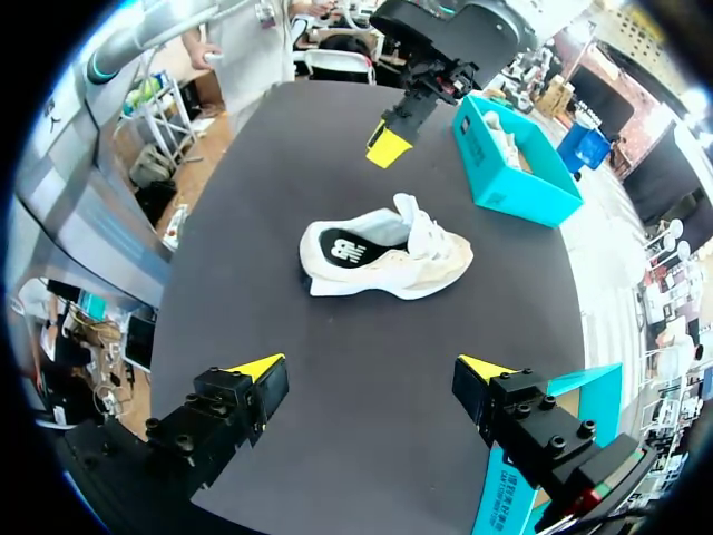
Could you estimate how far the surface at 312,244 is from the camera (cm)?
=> 29.3
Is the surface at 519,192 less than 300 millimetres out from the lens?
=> no
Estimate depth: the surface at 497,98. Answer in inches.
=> 81.2
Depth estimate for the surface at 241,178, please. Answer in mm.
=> 445
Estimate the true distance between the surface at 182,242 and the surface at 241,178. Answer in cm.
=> 19.6
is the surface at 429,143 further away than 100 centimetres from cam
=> no
